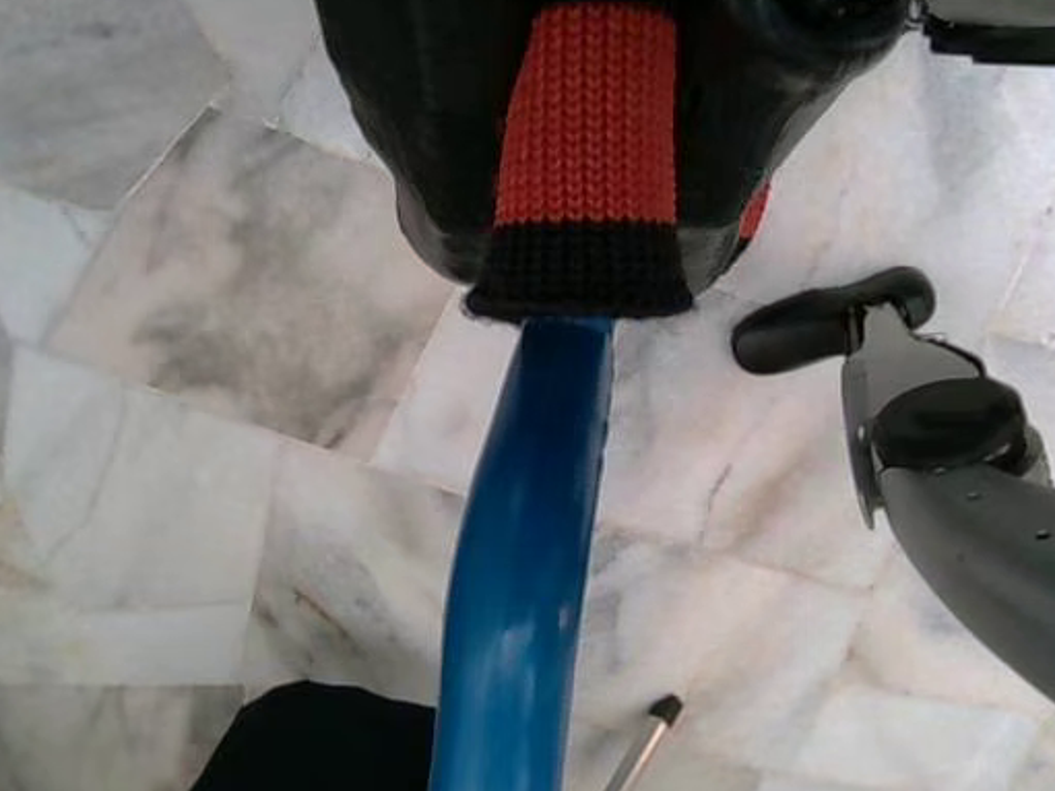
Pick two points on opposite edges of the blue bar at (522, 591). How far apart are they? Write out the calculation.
Real size ≈ 1.2 cm
Edge pixels: (450, 582), (584, 599)
Apparent size = √((584 − 450)² + (599 − 582)²) = 135 px
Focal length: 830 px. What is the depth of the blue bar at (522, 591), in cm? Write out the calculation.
Depth = focal length × real size ÷ apparent size = 830 × 1.2 ÷ 135 = 7.4 cm
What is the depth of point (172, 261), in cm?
80.9
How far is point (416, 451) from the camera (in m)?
0.85
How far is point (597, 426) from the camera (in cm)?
7.7
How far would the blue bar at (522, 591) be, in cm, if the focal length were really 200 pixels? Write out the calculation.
Depth = focal length × real size ÷ apparent size = 200 × 1.2 ÷ 135 = 1.8 cm
